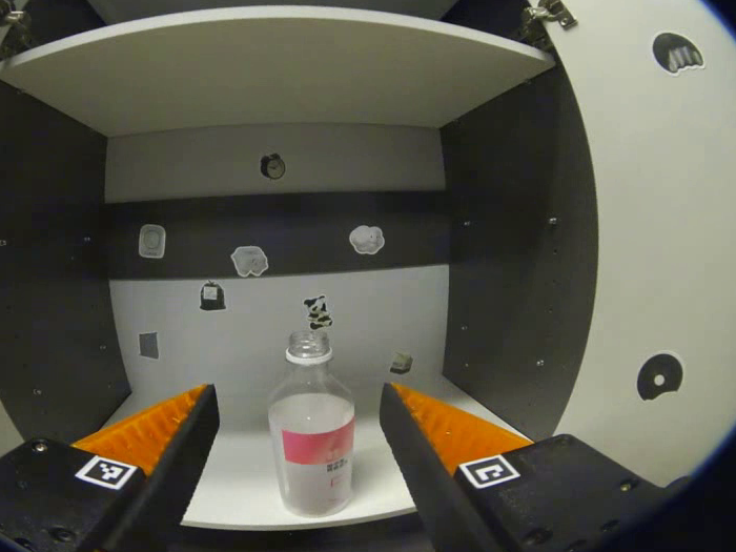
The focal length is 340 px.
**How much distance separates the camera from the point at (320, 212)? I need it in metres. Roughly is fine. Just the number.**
0.42

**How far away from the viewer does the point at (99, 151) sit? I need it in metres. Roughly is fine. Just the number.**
0.31

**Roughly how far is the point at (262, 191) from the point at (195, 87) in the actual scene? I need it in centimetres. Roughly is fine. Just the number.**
18

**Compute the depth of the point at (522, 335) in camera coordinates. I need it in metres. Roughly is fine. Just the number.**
0.34

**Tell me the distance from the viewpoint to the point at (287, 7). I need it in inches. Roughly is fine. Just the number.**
6

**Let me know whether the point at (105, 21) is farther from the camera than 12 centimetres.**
Yes

